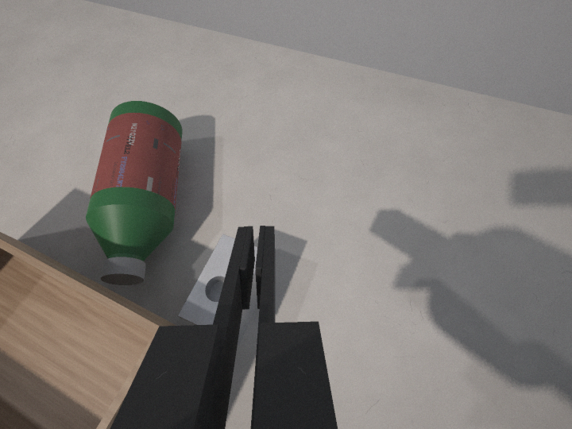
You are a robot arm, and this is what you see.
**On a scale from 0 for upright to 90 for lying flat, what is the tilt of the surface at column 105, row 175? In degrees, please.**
73 degrees

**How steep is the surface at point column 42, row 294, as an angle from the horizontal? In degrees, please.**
0 degrees

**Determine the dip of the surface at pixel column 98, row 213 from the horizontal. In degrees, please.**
38 degrees

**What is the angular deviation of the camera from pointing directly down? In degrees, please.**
28 degrees

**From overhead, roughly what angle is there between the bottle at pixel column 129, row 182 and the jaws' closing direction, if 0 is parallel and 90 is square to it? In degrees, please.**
87 degrees

